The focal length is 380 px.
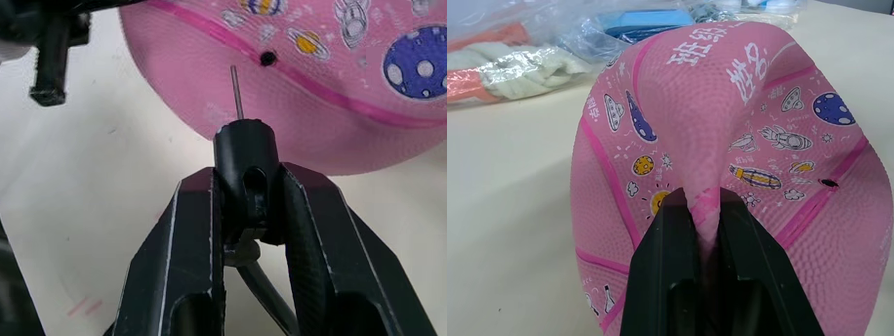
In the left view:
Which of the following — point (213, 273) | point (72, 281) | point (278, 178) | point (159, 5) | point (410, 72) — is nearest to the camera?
point (213, 273)

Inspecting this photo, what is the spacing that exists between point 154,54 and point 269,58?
0.060m

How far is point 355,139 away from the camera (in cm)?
14.3

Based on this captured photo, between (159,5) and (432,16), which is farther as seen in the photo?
(159,5)

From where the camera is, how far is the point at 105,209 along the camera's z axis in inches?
11.47

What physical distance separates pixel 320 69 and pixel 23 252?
0.279 meters

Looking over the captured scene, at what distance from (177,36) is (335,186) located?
11.3cm

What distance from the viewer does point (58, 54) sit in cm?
15.3

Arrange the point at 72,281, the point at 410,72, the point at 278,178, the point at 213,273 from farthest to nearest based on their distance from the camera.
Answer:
the point at 72,281, the point at 410,72, the point at 278,178, the point at 213,273

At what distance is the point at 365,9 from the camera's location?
128 millimetres

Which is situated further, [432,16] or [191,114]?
[191,114]

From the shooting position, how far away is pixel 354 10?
0.129 m

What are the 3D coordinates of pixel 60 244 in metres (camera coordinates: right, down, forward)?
(-0.129, 0.060, 0.298)

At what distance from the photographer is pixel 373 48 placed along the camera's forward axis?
0.128 metres

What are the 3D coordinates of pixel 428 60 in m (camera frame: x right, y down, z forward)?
(0.065, -0.034, 0.121)

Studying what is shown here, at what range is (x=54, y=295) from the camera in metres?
0.282

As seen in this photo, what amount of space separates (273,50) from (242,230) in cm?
8.2

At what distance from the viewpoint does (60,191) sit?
317mm

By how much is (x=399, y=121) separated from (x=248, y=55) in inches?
2.37

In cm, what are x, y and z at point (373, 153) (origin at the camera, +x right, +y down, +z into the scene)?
(5.6, -0.5, 14.6)

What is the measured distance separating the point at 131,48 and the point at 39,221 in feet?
0.652

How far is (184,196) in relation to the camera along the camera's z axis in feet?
0.253

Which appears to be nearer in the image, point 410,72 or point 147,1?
point 410,72
